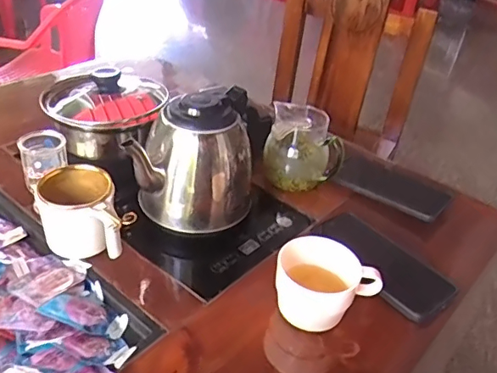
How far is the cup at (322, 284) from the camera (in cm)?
49.6
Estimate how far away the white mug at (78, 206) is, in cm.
52.3
